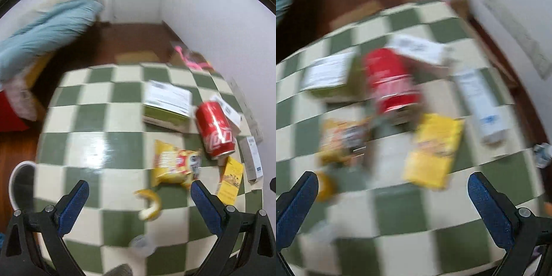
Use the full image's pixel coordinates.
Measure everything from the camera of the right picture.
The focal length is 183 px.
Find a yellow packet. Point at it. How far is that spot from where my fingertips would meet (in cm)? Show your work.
Where the fingertips would meet: at (394, 172), depth ≈ 12.9 cm
Yellow packet: at (434, 149), depth ≈ 23.9 cm
Ahead = object depth − fingertip depth = 23.9 − 12.9 = 11.0 cm
Right of the fingertips ≈ 5.4 cm
Down from the fingertips ≈ 0.2 cm
Distance = √(ahead² + right² + down²) = √(11.0² + 5.4² + 0.2²) = 12.3 cm
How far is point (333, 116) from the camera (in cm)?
31.9
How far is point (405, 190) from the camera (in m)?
0.241
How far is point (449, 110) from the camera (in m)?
0.266
